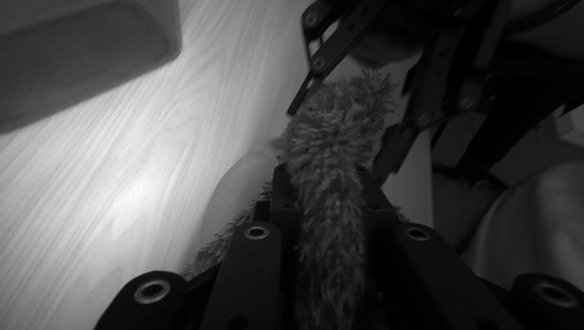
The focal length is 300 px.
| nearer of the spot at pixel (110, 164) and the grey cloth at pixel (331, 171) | the grey cloth at pixel (331, 171) |
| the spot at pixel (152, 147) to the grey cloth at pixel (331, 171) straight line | 223 millimetres |
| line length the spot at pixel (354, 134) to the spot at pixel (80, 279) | 219 millimetres |
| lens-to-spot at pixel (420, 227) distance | 73 millimetres |
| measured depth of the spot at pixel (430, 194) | 276 millimetres |
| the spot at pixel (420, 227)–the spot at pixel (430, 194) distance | 225 millimetres |
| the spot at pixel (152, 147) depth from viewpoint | 262 millimetres |
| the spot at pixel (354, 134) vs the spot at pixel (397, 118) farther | the spot at pixel (397, 118) |
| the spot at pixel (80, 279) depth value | 206 millimetres |
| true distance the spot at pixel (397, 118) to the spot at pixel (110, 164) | 274 millimetres |
